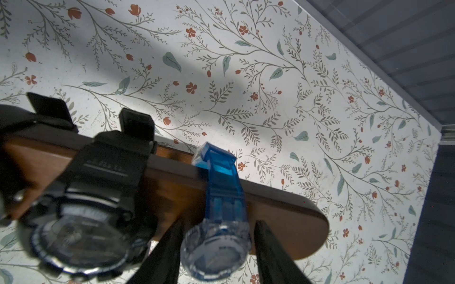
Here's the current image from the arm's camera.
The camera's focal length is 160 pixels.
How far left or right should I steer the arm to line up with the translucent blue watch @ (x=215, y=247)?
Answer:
Close to 0.3 cm to the left.
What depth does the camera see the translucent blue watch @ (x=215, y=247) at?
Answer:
Roughly 7.8 cm.
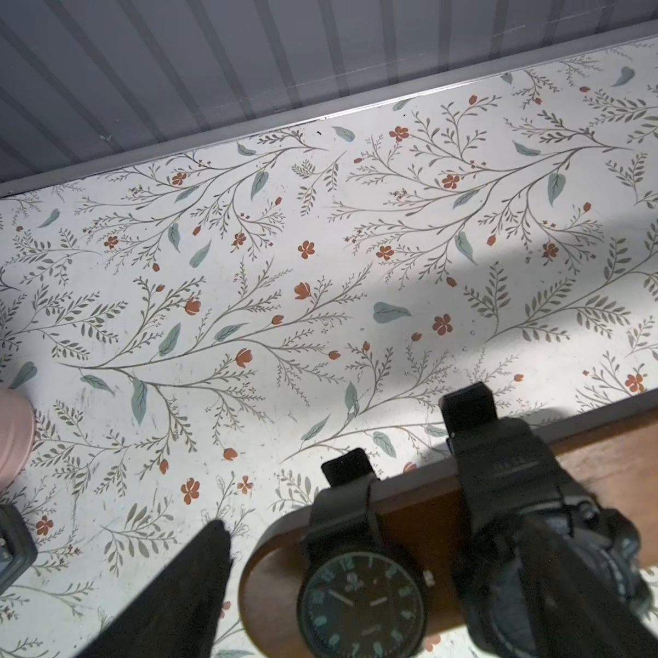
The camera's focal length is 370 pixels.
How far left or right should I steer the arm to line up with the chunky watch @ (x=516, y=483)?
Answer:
Close to 4.4 cm to the right.
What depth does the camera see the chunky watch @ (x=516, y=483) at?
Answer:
Roughly 10.9 cm.
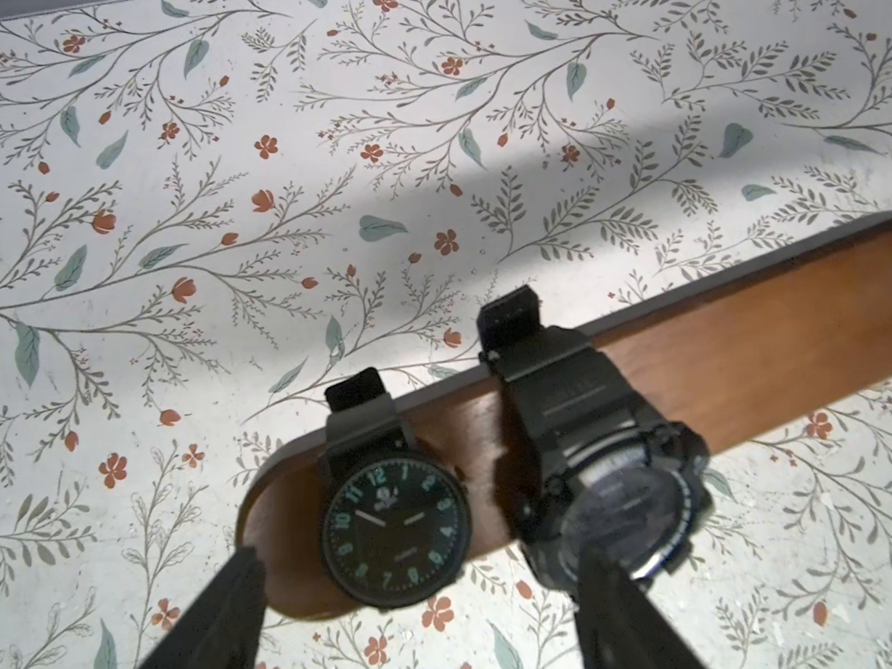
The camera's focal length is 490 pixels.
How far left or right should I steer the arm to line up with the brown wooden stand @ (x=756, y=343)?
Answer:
Close to 10.0 cm to the right.
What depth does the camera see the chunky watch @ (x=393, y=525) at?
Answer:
Roughly 12.4 cm.
